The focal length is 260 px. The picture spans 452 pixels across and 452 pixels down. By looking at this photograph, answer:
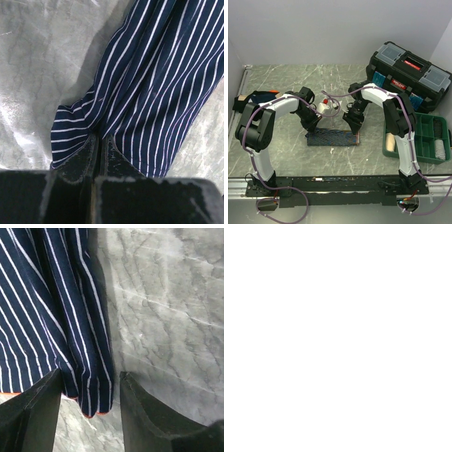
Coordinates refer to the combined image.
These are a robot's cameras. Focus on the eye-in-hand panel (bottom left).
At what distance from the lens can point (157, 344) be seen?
0.431 ft

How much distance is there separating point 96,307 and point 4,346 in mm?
64

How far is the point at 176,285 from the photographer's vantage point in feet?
0.370

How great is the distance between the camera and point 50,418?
0.116 metres

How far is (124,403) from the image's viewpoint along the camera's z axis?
0.384 ft

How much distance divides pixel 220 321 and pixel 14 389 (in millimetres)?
121

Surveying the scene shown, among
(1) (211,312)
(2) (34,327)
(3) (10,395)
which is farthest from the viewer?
(3) (10,395)

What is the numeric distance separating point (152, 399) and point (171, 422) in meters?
0.023

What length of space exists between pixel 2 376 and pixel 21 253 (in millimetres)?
80

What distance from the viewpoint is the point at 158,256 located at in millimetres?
111

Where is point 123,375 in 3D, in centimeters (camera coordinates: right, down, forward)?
(0.6, 1.8, 13.4)

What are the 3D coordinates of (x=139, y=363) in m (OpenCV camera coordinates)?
(0.015, 0.013, 0.143)

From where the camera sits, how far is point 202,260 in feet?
0.339

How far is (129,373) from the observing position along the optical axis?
147 millimetres

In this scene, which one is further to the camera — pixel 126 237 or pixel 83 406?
pixel 83 406

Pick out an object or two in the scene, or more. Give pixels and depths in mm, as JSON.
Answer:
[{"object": "cloth", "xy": [38, 303], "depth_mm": 125}]

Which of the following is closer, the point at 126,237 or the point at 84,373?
the point at 126,237

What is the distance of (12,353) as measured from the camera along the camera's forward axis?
0.151 metres
